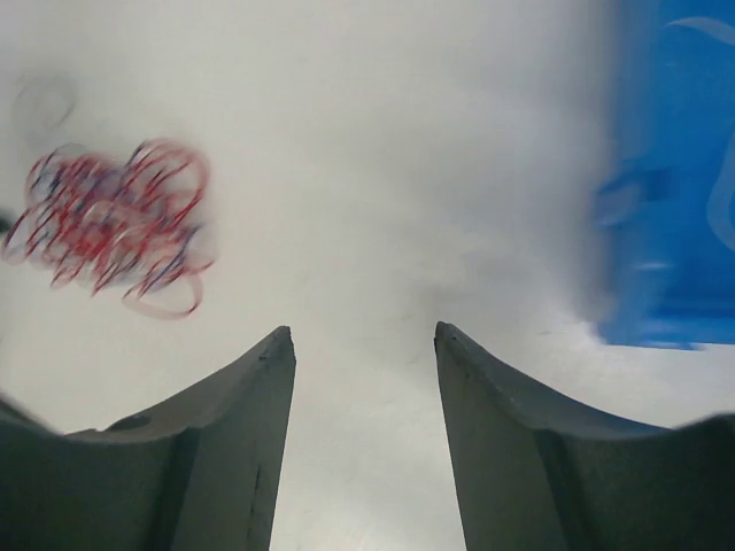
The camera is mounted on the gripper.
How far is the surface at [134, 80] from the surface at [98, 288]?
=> 6.9 inches.
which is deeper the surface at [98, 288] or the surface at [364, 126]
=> The surface at [98, 288].
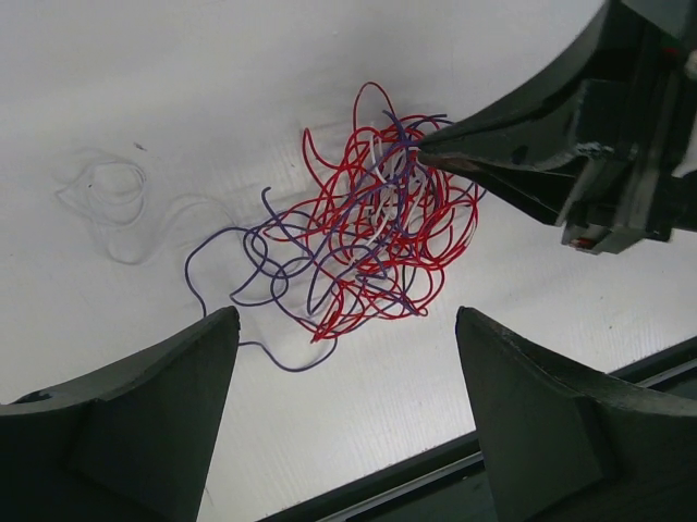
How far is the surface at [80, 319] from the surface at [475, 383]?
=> 9.5 inches.
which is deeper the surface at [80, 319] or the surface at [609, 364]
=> The surface at [609, 364].
